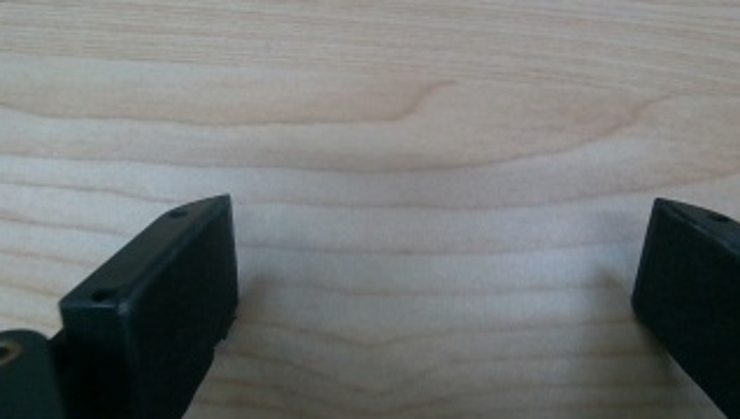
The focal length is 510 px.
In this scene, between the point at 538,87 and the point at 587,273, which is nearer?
the point at 587,273

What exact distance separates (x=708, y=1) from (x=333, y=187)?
120 mm

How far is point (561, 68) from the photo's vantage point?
5.07 inches

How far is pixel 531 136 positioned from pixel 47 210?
0.112 m

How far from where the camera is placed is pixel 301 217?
0.368 feet

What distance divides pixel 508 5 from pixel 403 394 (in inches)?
4.21

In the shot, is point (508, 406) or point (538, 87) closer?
point (508, 406)

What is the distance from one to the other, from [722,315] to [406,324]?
0.053 m

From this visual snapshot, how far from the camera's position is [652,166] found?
116 millimetres

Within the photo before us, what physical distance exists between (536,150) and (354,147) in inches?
1.69

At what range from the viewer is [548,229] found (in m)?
0.110

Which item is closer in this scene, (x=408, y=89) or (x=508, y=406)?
(x=508, y=406)

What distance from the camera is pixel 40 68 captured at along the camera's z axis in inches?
5.25

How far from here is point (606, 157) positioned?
117mm

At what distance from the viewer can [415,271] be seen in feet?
0.348

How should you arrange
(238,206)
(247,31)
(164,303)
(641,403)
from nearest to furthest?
1. (164,303)
2. (641,403)
3. (238,206)
4. (247,31)

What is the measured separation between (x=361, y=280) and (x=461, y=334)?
0.90 inches

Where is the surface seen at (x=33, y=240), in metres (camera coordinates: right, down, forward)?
(-0.073, 0.007, 0.111)

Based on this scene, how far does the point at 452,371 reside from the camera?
0.319 feet

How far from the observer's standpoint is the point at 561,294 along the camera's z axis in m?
0.103

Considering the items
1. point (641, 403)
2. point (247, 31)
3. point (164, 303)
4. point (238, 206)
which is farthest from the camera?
point (247, 31)

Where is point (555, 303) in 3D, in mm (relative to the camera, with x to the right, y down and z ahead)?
(38, 19, 102)

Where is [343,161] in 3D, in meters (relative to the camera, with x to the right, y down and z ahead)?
(-0.006, -0.011, 0.118)
